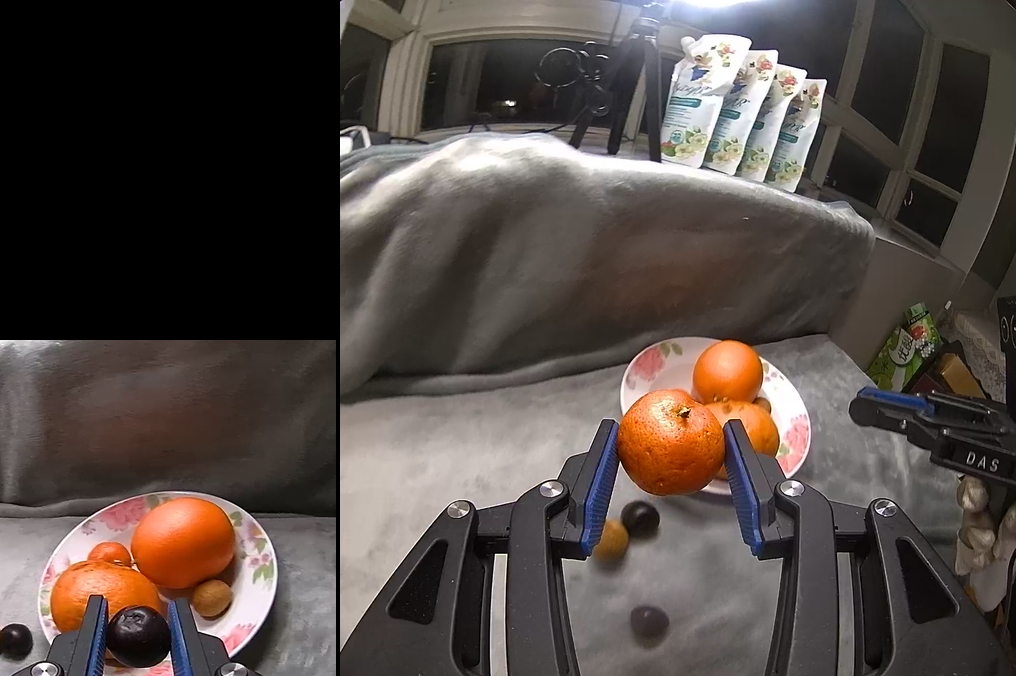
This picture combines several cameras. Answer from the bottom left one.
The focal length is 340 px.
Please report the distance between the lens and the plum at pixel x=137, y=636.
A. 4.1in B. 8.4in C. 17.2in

A.

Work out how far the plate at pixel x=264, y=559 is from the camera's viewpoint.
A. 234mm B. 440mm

A.

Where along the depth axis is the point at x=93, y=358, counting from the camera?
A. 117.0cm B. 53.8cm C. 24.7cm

C.

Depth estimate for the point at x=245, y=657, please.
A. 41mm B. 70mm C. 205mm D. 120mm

C.

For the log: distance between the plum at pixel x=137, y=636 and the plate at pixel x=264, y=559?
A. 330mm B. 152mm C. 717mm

B.

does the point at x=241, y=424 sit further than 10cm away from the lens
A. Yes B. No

A.

